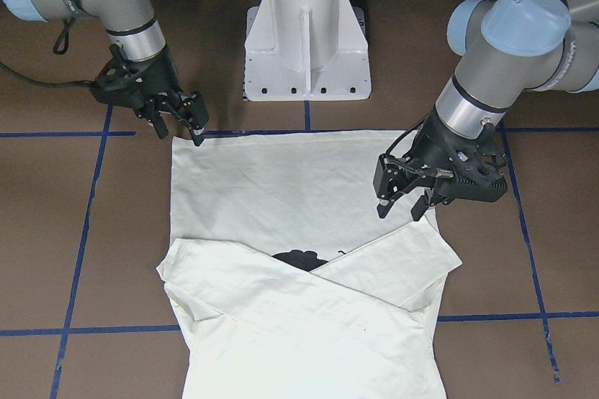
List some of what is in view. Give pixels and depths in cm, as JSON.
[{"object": "cream long-sleeve cat shirt", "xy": [305, 338], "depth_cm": 81.6}]
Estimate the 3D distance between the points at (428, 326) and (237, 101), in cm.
59.6
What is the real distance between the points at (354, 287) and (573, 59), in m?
0.477
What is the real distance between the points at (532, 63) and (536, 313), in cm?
48.4
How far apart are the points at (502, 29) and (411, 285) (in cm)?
47.1
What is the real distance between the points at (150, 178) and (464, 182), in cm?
63.2
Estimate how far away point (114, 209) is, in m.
0.909
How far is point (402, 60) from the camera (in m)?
1.090
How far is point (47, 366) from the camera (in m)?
0.783
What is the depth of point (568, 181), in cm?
97.5
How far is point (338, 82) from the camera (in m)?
1.035
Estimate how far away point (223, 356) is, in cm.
79.2
